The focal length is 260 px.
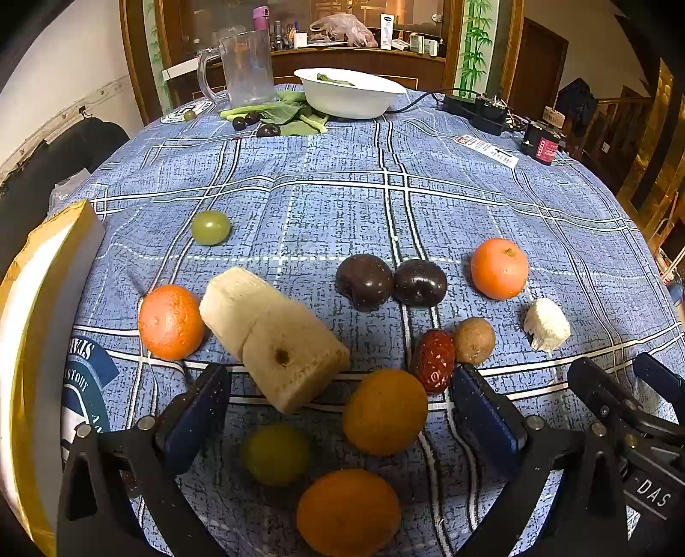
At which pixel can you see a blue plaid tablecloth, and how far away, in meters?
[325,201], 0.181 meters

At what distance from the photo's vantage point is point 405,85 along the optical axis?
0.77m

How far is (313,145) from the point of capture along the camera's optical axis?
217 mm

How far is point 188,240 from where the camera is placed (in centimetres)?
16.1

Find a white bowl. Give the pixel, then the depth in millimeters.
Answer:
[351,99], 250 millimeters

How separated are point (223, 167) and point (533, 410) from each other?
0.978 feet

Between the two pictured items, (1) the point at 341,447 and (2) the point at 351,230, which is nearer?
(1) the point at 341,447

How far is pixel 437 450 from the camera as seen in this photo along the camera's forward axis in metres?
0.09

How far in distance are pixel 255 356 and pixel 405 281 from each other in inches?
2.95

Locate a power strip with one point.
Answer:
(475, 109)

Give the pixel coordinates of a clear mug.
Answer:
(246, 71)

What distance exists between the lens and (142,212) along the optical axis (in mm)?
184

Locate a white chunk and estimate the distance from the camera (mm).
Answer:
[547, 324], 106 mm

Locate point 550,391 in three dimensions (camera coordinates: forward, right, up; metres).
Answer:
(0.099, 0.111, -0.054)

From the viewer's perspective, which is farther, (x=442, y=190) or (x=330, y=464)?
(x=442, y=190)

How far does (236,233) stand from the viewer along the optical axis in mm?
164

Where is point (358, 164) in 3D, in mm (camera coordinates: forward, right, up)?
(212, 15, 108)

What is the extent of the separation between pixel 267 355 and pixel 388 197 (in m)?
0.15

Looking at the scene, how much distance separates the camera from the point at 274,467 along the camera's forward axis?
73 mm

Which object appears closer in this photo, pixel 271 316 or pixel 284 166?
pixel 271 316

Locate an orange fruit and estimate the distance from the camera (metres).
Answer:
(349,512), 0.056 metres

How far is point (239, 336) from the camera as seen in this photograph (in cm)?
9.1

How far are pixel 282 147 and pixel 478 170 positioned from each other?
0.20 meters
